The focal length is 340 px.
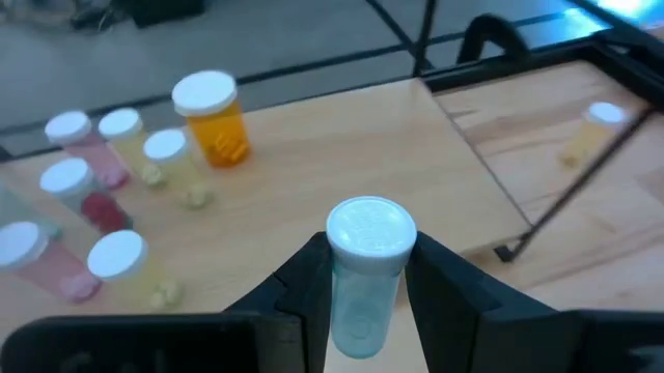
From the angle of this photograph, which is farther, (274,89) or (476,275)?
(274,89)

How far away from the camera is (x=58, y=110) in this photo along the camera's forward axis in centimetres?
167.5

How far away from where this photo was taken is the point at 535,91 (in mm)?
413

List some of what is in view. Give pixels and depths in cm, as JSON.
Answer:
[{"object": "teal medicine bottle", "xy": [368, 271], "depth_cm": 9.1}]

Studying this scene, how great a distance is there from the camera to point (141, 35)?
2127 mm

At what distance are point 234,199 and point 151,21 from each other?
2531 mm

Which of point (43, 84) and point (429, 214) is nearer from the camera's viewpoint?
point (429, 214)

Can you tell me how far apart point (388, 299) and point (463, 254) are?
0.498ft

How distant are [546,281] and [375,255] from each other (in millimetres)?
245

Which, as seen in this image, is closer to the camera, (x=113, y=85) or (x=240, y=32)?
(x=113, y=85)

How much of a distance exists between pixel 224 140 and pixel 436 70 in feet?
0.892

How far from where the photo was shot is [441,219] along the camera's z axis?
9.88 inches

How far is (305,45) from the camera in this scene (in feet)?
6.679

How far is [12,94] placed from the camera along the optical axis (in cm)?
175.0

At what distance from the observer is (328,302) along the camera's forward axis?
0.088 meters

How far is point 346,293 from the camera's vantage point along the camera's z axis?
10.1cm

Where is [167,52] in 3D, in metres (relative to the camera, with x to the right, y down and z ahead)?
(-1.010, -0.831, 2.009)

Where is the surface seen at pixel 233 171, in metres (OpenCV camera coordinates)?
(-0.086, -0.016, 0.284)
